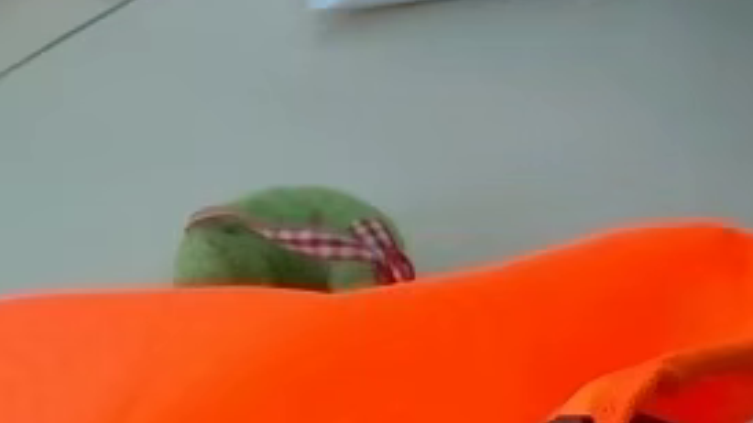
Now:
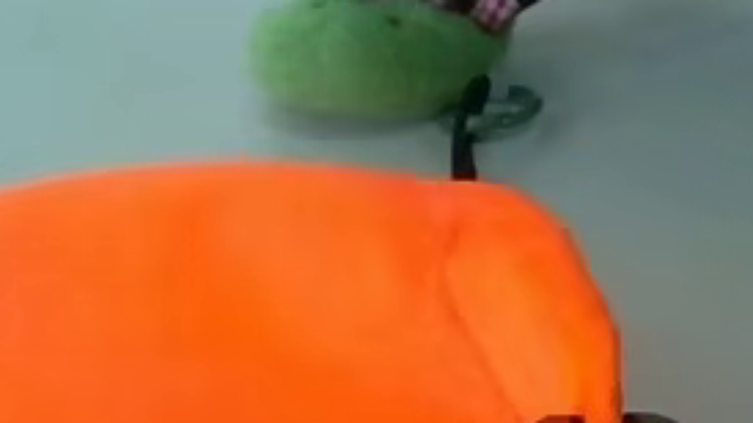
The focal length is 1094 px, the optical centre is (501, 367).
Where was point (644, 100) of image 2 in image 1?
out of view
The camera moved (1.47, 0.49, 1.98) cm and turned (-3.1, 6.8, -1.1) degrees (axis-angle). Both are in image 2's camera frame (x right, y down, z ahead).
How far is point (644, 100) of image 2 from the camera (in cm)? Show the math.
Same point in image 1: out of view, so can't triangulate
Depth ≈ 24.6 cm
